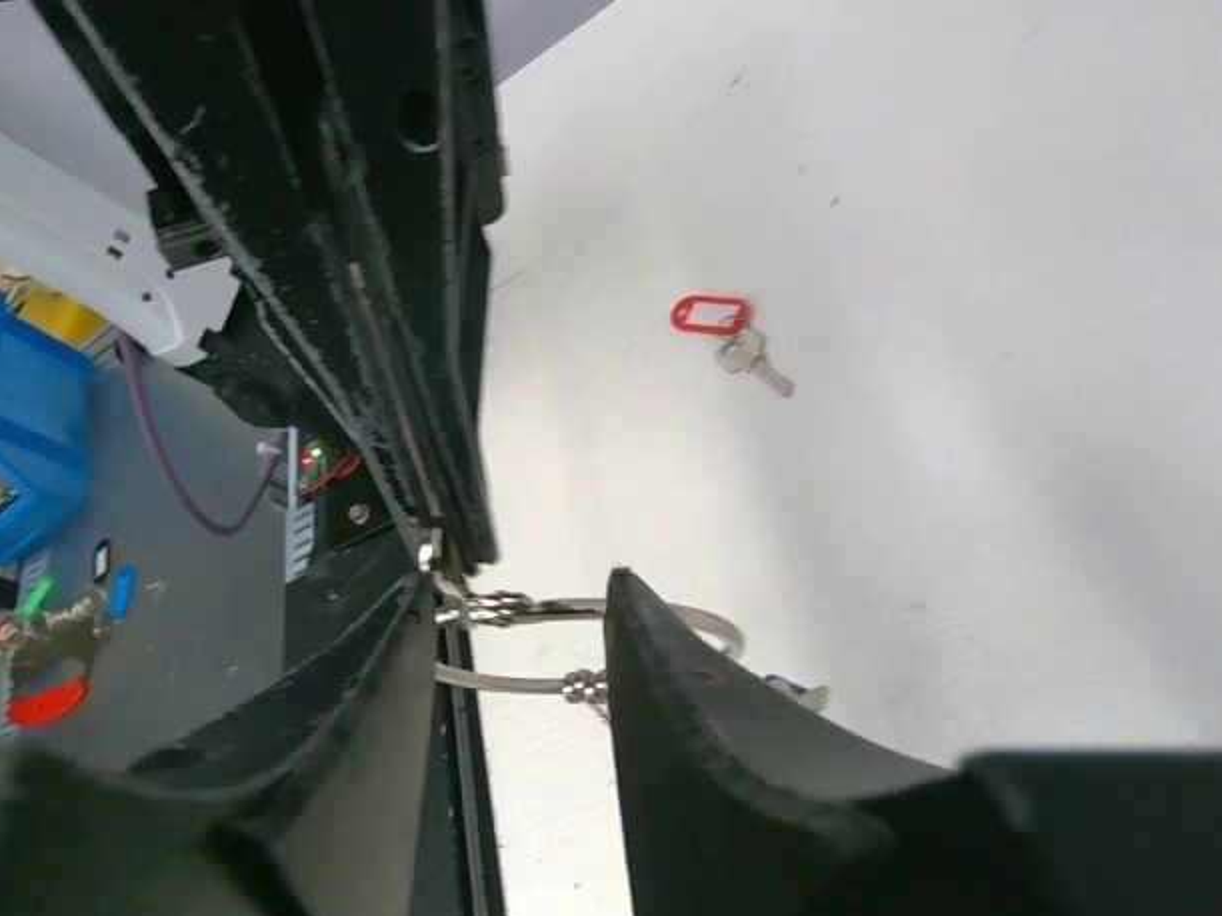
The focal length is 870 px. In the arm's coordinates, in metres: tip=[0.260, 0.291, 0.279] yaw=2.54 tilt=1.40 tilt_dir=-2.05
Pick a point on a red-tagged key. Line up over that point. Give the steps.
Red-tagged key: at (711, 315)
Going straight down, the gripper lands at: (894, 789)
Gap right in the image ≈ -0.050 m
Gap up in the image ≈ 0.257 m
Image right, in the arm's axes = (cos(yaw), sin(yaw)) = (cos(2.54), sin(2.54)) = (-0.824, 0.566)
Image up, in the arm's axes = (-sin(yaw), cos(yaw)) = (-0.566, -0.824)
Move = gap right × image right + gap up × image up = -0.050 × (-0.824, 0.566) + 0.257 × (-0.566, -0.824) = (-0.104, -0.240) m
Goal = tip + move = (0.260, 0.291) + (-0.104, -0.240) = (0.156, 0.051) m
Distance to move = √((-0.104)² + (-0.240)²) = 0.262 m
Already lined up (within 0.02 m)? 0.262 ≥ 0.02, so no
